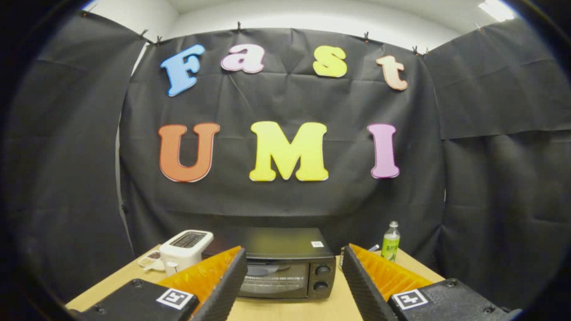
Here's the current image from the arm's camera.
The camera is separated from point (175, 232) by 0.762 m.
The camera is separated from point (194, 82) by 0.876 m.
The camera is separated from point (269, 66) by 0.934 m.
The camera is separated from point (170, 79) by 0.854 m.
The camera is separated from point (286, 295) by 0.415 m.
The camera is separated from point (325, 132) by 0.917 m.
